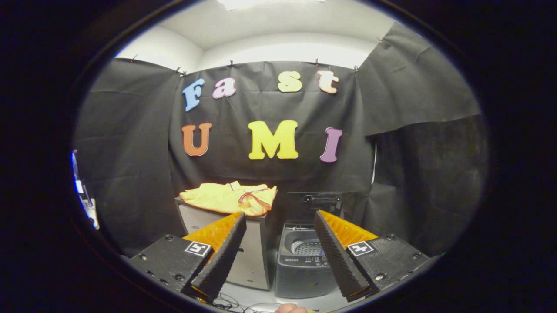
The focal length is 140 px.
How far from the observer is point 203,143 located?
100.9 cm

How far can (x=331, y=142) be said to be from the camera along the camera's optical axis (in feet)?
3.293

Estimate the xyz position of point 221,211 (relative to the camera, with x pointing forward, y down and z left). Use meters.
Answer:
(0.405, 0.202, 0.204)

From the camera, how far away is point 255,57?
0.945 metres

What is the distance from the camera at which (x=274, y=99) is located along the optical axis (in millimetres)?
973

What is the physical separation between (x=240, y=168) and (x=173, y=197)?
0.773 m

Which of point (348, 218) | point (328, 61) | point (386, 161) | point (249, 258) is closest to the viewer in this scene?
point (249, 258)

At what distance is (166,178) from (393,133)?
6.106ft

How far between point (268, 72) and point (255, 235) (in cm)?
125.6

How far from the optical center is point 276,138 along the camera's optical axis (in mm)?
998

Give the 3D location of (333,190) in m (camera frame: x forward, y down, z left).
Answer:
(1.043, 0.296, -0.408)

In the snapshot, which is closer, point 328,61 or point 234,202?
point 234,202

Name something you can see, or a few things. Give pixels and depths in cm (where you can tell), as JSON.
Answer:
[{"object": "yellow garment", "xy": [229, 198], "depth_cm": 48.8}, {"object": "drum", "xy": [308, 248], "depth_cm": 61.2}, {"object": "small grey washing machine", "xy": [300, 269]}, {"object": "pale cabinet", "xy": [252, 261], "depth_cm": 42.1}]

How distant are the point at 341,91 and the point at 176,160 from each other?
1.590 metres

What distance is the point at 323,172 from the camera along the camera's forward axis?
1.035 metres

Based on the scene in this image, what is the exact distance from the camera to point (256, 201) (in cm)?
44.0

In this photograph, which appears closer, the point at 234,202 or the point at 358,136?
the point at 234,202

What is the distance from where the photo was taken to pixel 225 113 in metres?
0.986
